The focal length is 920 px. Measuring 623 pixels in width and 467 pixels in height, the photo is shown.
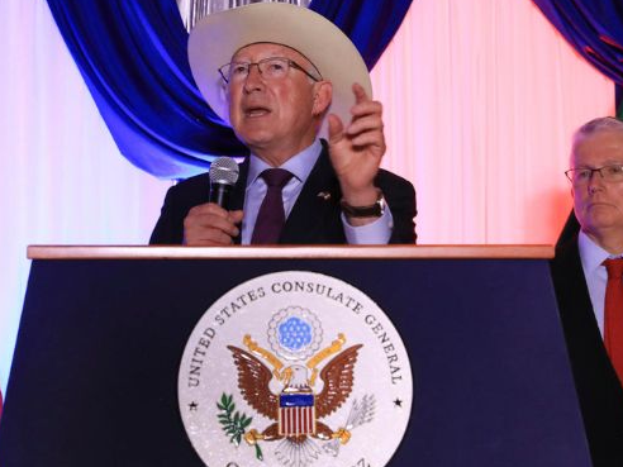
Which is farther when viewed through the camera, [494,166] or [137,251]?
[494,166]

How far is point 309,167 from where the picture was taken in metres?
2.10

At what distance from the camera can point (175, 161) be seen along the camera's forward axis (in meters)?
3.59

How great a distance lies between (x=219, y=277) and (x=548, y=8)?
314cm

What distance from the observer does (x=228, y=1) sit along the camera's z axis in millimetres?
3734

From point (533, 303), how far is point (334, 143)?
576mm

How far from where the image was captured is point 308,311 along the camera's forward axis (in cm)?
97

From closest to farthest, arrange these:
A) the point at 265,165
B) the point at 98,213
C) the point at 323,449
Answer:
1. the point at 323,449
2. the point at 265,165
3. the point at 98,213

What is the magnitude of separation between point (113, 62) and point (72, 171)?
0.47 meters

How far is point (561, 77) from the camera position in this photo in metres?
3.88

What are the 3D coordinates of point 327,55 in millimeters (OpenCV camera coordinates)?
(39, -439, 2253)

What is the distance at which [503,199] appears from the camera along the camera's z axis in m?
3.78

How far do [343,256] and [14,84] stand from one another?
2.99m

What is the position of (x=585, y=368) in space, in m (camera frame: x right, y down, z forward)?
(0.67, 0.33, 2.23)

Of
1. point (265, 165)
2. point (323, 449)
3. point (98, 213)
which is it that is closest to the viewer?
point (323, 449)

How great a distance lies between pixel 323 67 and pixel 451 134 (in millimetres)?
1618

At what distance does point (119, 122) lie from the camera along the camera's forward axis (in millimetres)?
3599

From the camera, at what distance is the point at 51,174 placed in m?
3.66

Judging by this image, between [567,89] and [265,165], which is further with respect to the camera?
[567,89]

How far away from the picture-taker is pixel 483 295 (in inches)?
39.4

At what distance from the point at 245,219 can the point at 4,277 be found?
1.90 metres

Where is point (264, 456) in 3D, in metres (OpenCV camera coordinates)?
(-0.05, 0.22, 0.92)

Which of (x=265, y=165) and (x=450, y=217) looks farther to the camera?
(x=450, y=217)
